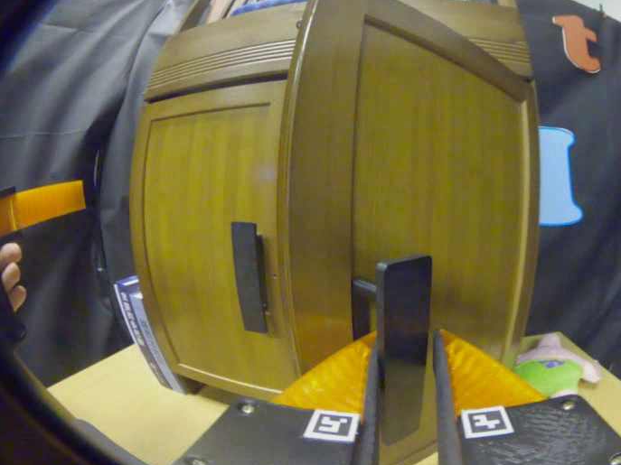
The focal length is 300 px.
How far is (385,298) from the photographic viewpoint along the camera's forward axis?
11.6cm

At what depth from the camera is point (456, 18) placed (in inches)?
9.14

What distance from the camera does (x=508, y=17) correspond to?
0.209 metres

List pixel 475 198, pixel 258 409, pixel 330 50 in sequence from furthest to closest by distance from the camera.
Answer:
1. pixel 475 198
2. pixel 330 50
3. pixel 258 409

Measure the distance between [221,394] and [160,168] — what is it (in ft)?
1.573

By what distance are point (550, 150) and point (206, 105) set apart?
0.787 meters

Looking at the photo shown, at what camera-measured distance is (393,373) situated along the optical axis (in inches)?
4.60

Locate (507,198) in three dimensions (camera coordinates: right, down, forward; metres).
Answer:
(0.198, -0.039, 0.243)

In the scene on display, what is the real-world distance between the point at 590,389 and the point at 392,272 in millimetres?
622

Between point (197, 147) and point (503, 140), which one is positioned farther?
point (197, 147)

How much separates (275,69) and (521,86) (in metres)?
0.293

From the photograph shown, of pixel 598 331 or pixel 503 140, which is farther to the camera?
pixel 598 331

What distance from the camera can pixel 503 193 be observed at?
23.8 centimetres

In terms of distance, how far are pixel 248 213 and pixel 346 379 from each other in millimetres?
272

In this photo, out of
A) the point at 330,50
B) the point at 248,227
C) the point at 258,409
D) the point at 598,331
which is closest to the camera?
the point at 258,409

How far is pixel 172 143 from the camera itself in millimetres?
365

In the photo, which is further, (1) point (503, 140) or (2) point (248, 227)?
(2) point (248, 227)

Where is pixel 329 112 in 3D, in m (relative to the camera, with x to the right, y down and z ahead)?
(0.007, -0.072, 0.143)

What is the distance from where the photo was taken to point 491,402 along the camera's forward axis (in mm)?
68

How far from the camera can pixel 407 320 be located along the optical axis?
0.402ft

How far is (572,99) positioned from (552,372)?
82.5 centimetres

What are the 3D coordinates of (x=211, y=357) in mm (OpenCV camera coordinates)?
(-171, 215, 400)

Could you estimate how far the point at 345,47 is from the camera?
0.138 m
